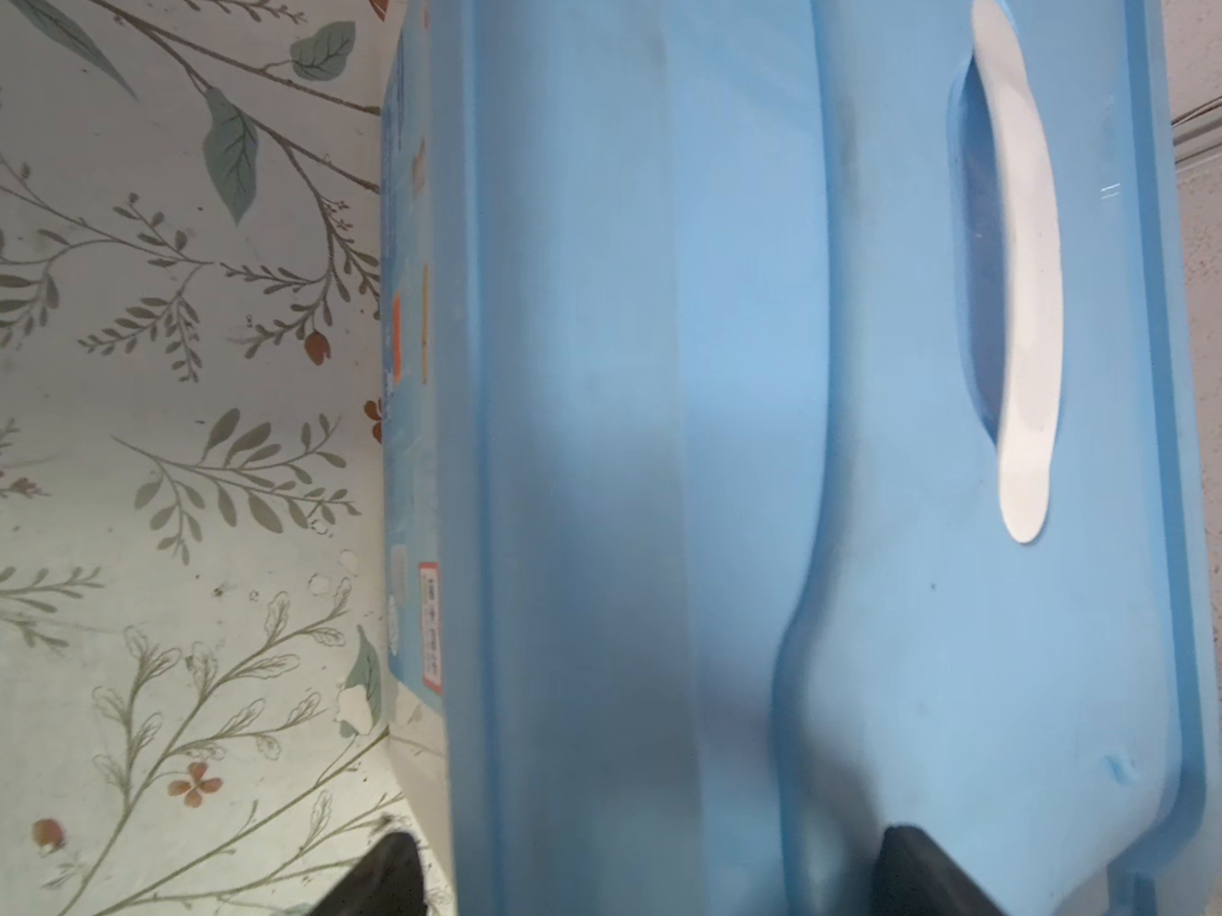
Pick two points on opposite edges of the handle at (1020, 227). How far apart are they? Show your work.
Physical size ~ 10.7 cm
Edge pixels: (1009, 17), (1038, 532)
Size in the image = sqrt((1038 - 1009)**2 + (532 - 17)**2) = 516 px
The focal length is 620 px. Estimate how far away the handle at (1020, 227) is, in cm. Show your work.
Depth = focal length * physical size / size in the image = 620 * 10.7 / 516 = 12.9 cm
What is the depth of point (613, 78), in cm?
7.2
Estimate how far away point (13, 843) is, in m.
0.167
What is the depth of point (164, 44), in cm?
19.9
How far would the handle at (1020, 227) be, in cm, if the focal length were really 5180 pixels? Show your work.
Depth = focal length * physical size / size in the image = 5180 * 10.7 / 516 = 107.4 cm
